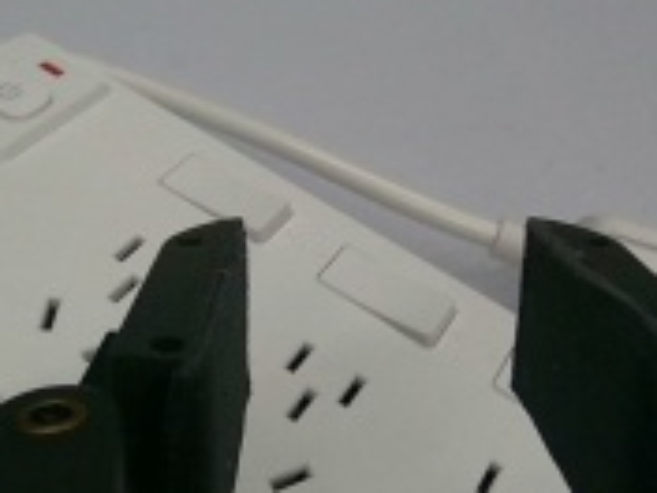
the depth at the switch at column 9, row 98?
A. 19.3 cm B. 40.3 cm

A

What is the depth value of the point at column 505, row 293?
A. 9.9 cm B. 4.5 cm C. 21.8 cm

C

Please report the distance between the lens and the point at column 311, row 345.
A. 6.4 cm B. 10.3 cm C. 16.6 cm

C

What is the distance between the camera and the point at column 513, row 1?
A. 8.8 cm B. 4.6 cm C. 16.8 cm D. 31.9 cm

D

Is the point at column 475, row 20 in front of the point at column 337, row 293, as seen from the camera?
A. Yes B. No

B

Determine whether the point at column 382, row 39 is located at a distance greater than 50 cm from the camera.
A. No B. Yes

A

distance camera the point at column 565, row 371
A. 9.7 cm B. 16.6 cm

A

